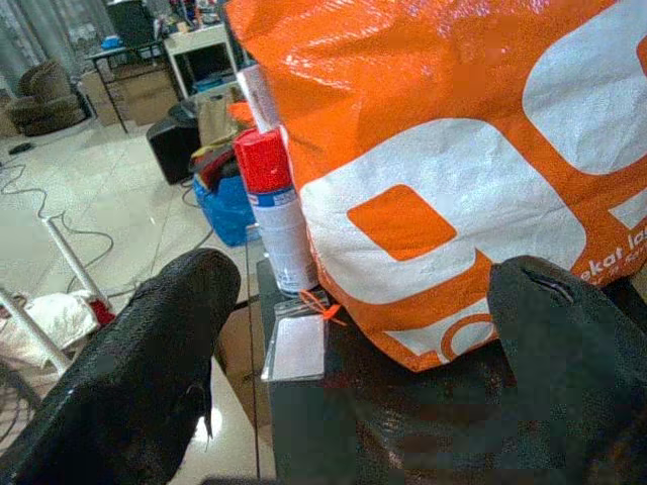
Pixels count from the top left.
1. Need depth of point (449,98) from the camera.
About 0.242 metres
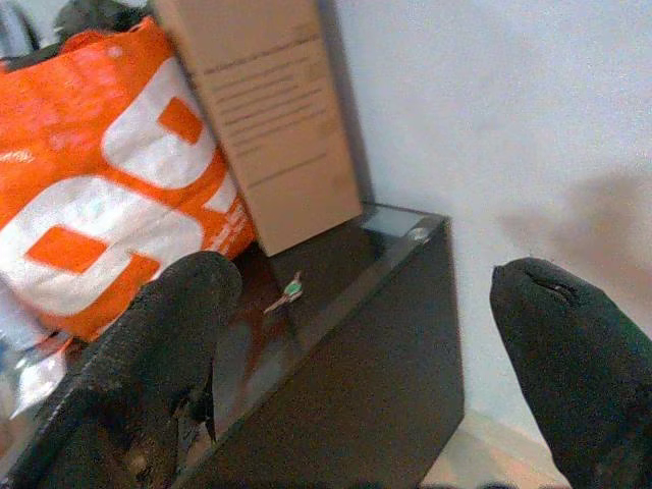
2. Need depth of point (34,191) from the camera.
About 0.420 metres
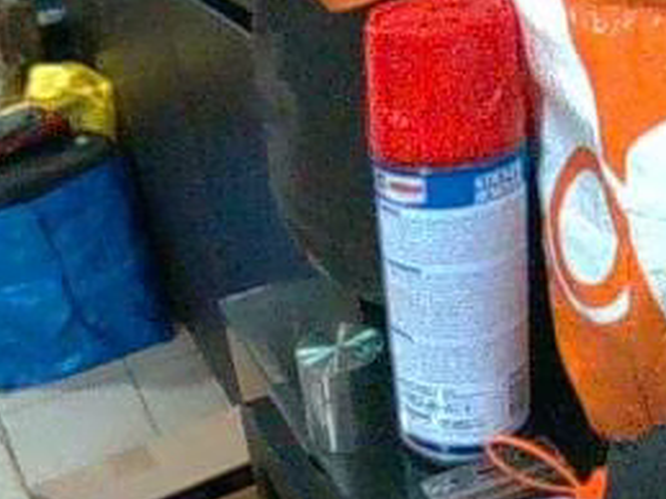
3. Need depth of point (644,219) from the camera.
About 0.339 metres
